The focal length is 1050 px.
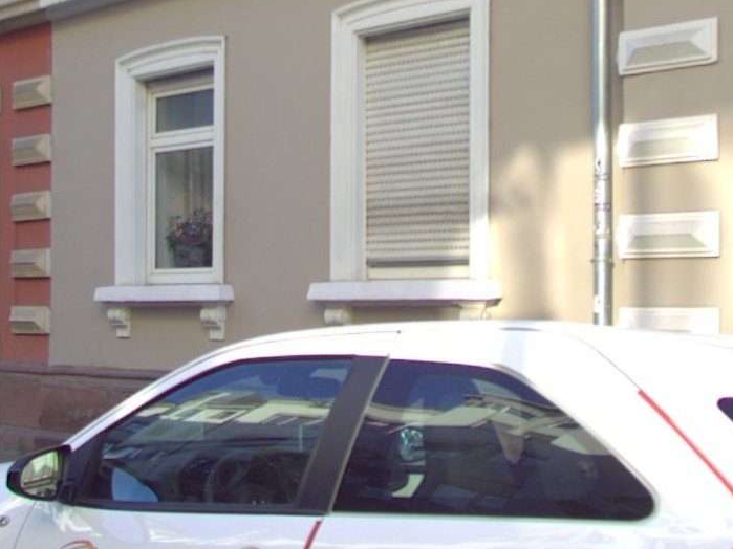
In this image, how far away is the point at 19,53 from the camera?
1000 centimetres

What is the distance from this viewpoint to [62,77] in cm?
961

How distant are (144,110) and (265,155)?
5.39 feet

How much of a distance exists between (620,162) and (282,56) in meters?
2.88

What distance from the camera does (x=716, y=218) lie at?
5.95 metres

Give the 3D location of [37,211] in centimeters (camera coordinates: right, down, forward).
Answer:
(-310, -58, 965)

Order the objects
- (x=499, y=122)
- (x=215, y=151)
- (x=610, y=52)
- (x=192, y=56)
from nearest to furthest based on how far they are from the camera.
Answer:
(x=610, y=52), (x=499, y=122), (x=192, y=56), (x=215, y=151)

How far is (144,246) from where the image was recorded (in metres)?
9.15

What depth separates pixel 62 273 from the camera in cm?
958

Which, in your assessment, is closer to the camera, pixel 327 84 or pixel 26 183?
pixel 327 84

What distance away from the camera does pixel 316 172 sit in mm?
7876

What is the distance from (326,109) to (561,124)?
188cm

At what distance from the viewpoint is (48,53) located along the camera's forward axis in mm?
9753

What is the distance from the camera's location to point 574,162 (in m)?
6.73

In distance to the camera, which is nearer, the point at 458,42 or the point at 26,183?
the point at 458,42

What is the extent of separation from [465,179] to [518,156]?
0.51 m

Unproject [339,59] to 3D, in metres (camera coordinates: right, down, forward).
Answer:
(-0.22, -1.56, 7.80)

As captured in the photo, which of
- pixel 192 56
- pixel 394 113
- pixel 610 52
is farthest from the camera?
pixel 192 56

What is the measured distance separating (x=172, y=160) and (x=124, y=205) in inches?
29.4

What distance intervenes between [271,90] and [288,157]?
1.84 feet

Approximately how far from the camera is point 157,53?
8.91m

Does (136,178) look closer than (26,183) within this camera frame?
Yes

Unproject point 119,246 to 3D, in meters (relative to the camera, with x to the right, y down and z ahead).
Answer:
(-2.19, -0.24, 9.09)
